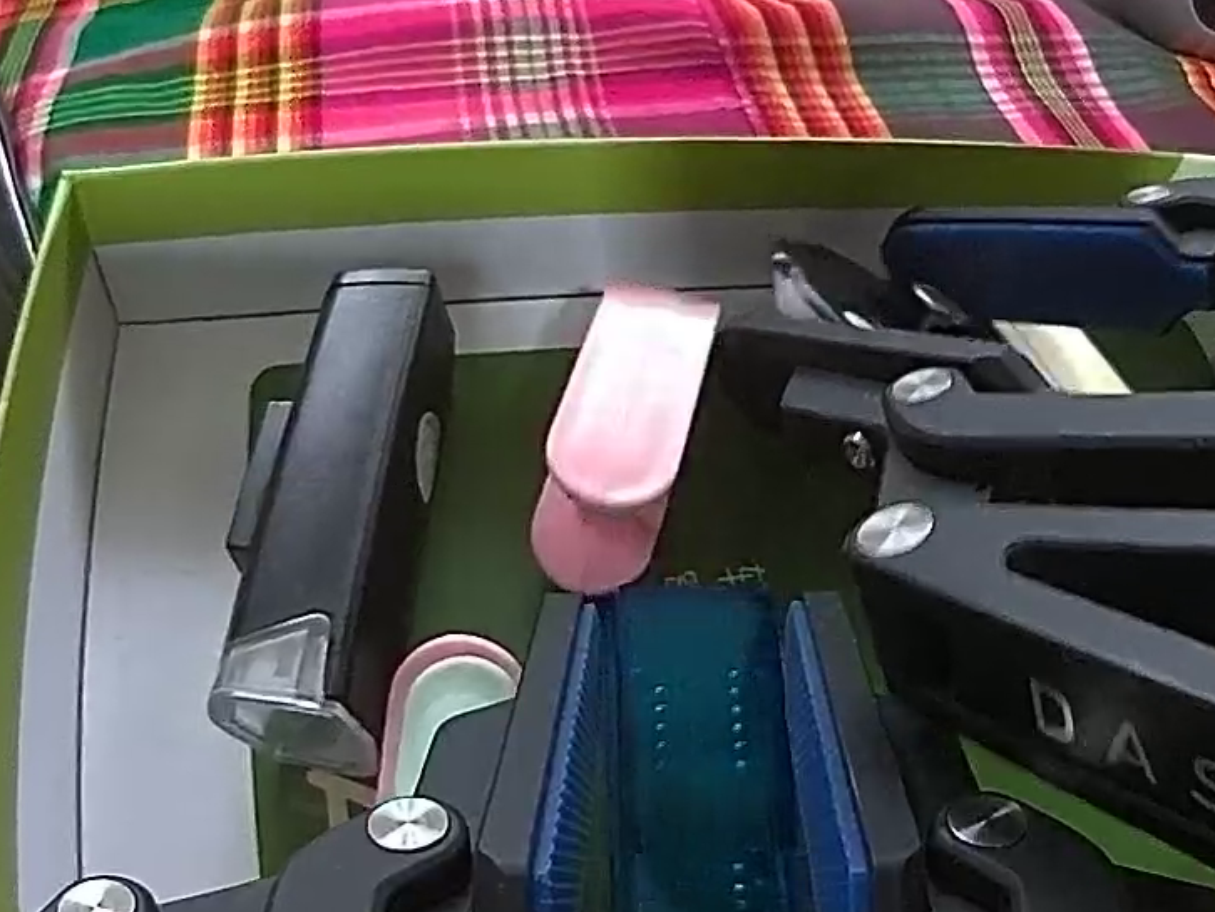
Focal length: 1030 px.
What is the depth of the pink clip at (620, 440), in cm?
13.1
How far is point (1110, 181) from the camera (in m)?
0.184
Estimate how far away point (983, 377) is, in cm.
11.8
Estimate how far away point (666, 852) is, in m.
0.108
